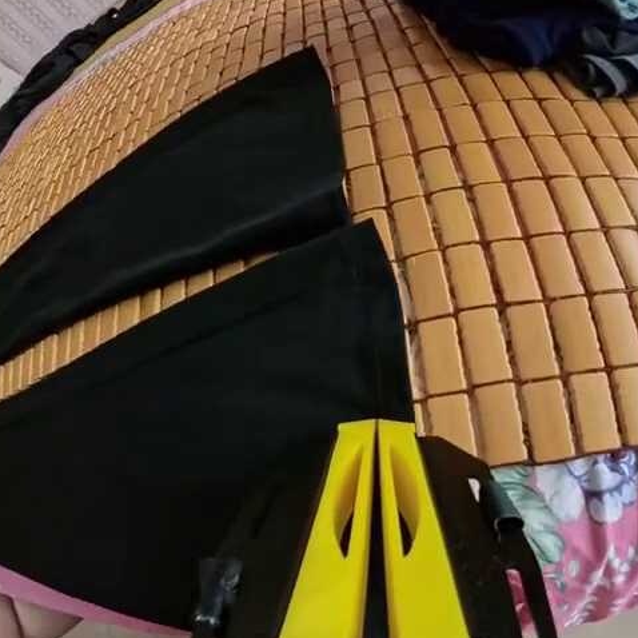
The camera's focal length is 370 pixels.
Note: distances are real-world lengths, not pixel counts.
how far between point (535, 445) and point (156, 415)
Roughly is fine. Tell me briefly. -> The Euclidean distance from point (535, 445) to point (156, 415) measures 0.21 m.
Is it the case that point (156, 415) lies farther from the camera than point (535, 445)? (Y/N) -> Y
When you look at this photo, can you tell me which of the two, point (510, 252) or point (426, 204), is positioned farther away from the camera that took it? Use a full sentence. -> Between point (510, 252) and point (426, 204), the greater distance from the camera belongs to point (426, 204).
Can you tell how far point (354, 126) is from the camera? Roughly is fine. Tell me briefly. -> In camera coordinates, point (354, 126) has a depth of 0.25 m.
